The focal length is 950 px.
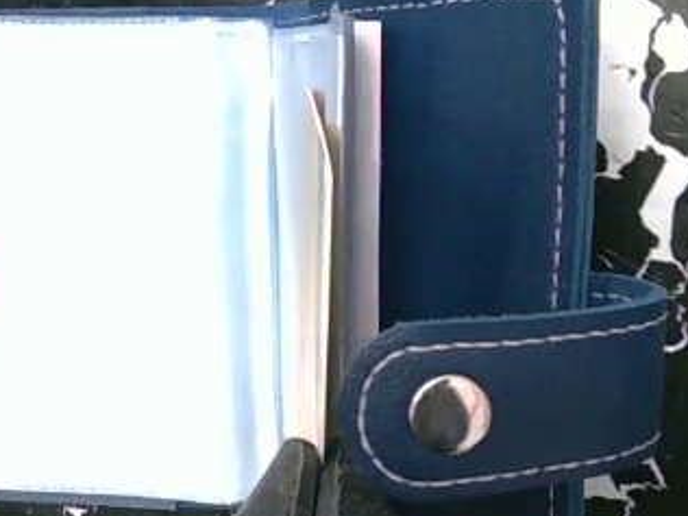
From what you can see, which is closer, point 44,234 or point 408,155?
point 408,155

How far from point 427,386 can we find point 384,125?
0.046 m

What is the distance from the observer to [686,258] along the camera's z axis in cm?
15.6

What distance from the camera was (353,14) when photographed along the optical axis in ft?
0.488

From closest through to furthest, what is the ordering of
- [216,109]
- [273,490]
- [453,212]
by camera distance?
[273,490] < [453,212] < [216,109]

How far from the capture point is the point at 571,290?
134mm

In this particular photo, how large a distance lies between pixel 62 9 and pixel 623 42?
0.392ft

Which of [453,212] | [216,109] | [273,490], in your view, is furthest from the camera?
[216,109]

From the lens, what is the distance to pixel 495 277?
0.141 meters

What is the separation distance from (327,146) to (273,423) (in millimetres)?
59

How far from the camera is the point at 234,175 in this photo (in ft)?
0.582

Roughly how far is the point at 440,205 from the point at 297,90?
34mm

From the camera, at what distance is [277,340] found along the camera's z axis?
0.576 feet

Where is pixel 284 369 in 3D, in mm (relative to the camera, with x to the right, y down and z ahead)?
(-11, 21, 174)

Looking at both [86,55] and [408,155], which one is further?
[86,55]

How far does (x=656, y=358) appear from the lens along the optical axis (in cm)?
12.2

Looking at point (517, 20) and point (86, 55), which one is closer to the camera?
point (517, 20)

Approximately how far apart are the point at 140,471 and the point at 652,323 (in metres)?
0.115

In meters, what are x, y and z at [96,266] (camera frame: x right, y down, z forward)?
(-0.048, 0.002, 0.188)

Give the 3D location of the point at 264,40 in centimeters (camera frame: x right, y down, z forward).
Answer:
(-1.4, -3.8, 17.0)

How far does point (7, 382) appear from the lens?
0.196m

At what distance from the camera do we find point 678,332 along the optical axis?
6.24 inches

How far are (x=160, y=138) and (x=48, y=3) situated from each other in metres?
0.053
